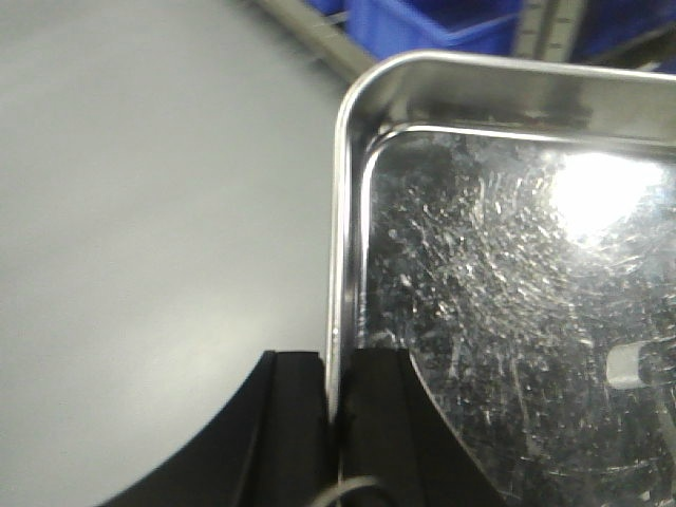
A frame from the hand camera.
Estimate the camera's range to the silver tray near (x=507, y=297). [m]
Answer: 0.151 m
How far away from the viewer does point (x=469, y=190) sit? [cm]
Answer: 15.9 cm
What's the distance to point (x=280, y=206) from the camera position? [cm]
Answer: 150.4 cm
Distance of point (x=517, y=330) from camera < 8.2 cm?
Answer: No
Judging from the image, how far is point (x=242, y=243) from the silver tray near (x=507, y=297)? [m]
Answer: 1.276 m
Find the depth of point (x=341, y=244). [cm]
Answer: 16.8 cm
